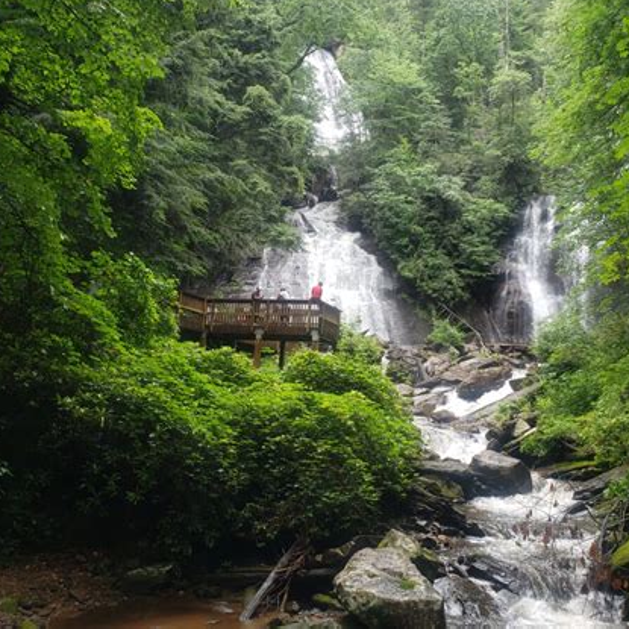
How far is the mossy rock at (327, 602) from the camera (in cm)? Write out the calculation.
Endpoints: (312, 600), (343, 607)
True span ≈ 34.4 cm
Span in the image = √((343 - 312)² + (607 - 600)²) = 32 px
Focal length ≈ 600 px
Distance = focal length · true span / span in the image = 600 · 34.4 / 32 = 645.0 cm
